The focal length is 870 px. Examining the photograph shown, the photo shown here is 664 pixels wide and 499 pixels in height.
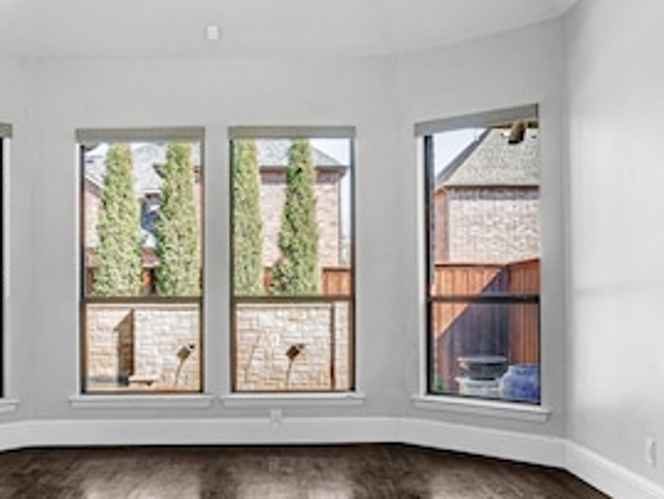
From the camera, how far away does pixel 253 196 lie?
20.7 ft

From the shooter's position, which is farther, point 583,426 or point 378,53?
point 378,53

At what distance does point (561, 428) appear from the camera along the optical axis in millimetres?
5455

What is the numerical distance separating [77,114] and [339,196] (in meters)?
1.95

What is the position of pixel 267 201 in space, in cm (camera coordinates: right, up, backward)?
(-47, 34, -635)

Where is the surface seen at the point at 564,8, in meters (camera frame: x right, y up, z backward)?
(1.40, 1.45, -5.46)

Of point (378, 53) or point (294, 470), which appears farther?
point (378, 53)

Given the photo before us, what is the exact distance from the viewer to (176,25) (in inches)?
237

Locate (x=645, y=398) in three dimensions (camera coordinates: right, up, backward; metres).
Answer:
(1.52, -0.73, -4.31)

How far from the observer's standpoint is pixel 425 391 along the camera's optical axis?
6.10 metres

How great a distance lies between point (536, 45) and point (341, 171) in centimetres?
157

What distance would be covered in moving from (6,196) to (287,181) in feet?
6.48

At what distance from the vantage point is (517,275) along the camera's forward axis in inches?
230

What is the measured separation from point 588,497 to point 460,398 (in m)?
1.43

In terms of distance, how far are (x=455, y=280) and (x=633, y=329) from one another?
1.74m

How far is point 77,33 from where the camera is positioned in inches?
237

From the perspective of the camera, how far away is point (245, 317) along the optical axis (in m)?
6.27

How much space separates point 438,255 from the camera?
6144mm

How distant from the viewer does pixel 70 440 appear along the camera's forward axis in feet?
19.8

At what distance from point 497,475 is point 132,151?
11.1 ft

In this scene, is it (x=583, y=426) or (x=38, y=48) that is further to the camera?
(x=38, y=48)
